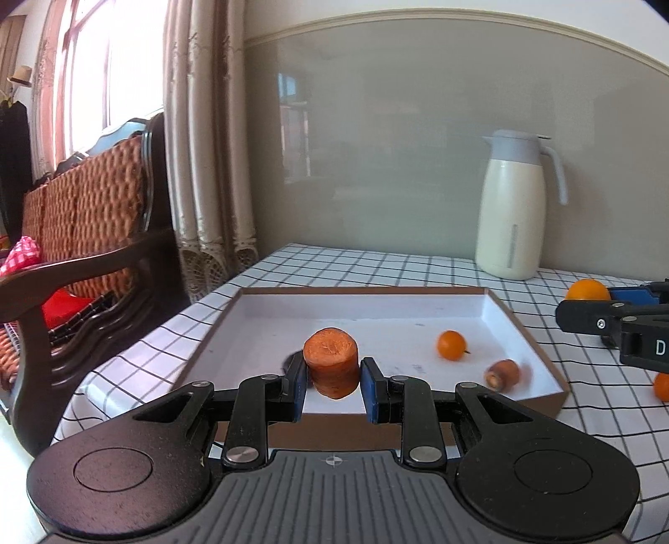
Which is further off, the surface at 464,142 or the surface at 131,170? -> the surface at 131,170
Which one is less deep in the scene, the surface at 406,407 or the surface at 440,185? -> the surface at 406,407
camera distance: the surface at 118,187 less than the surface at 306,73? Return a boolean. -> false
Camera distance of the surface at 364,226? No need to be exact. -> around 0.69 m
